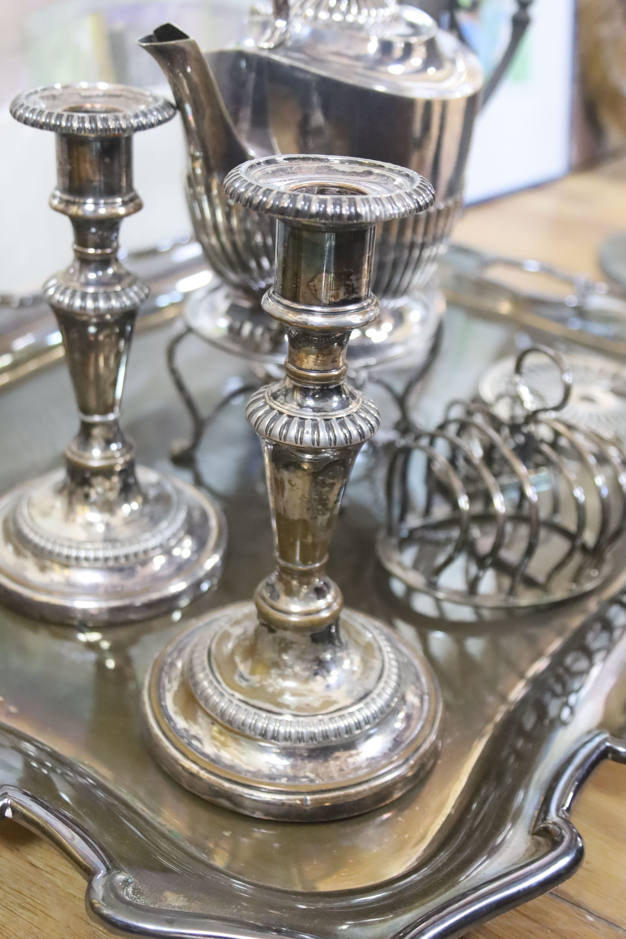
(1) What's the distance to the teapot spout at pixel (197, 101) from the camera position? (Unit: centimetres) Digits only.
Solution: 69.8
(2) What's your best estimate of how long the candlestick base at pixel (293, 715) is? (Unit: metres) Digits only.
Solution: 0.132
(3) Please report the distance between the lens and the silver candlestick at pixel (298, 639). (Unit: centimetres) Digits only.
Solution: 65.1
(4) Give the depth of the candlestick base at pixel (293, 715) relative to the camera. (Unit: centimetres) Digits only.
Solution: 63.9
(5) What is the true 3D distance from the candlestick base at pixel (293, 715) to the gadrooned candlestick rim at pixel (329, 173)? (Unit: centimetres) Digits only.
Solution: 23.7
